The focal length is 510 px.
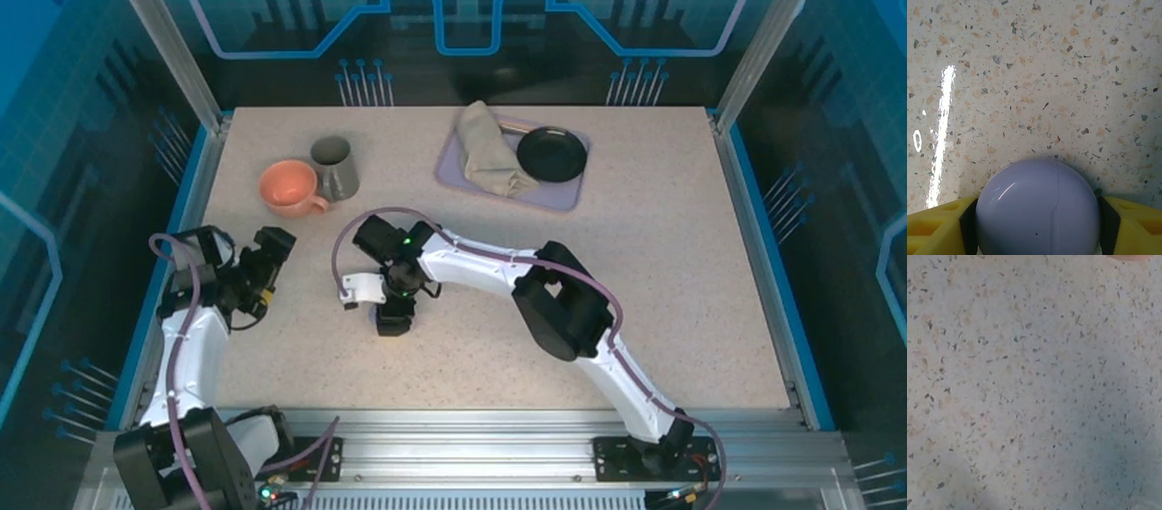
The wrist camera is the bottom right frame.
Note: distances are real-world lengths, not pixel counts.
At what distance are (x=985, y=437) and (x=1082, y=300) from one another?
102 millimetres

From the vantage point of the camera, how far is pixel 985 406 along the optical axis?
250 millimetres

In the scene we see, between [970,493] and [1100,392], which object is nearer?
[970,493]

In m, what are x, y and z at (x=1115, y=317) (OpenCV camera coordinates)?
(0.049, -0.040, 0.328)

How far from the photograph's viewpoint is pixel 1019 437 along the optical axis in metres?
0.27

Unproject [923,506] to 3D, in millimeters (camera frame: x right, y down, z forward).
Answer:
(-50, 56, 226)

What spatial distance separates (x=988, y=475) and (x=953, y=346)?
7.0 centimetres

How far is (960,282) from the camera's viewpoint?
0.753 ft

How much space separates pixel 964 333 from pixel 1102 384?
0.12m

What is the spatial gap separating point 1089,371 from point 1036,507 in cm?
8.7

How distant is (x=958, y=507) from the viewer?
242mm

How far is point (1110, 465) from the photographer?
34.3cm

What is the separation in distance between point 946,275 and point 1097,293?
0.11m

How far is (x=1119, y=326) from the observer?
333mm

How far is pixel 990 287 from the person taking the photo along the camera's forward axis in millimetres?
244

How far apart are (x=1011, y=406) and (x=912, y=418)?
62 millimetres

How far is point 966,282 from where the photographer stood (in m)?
0.23

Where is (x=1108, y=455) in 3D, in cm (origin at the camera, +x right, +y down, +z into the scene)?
(4.8, 4.8, 34.1)

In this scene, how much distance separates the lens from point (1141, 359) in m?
0.36
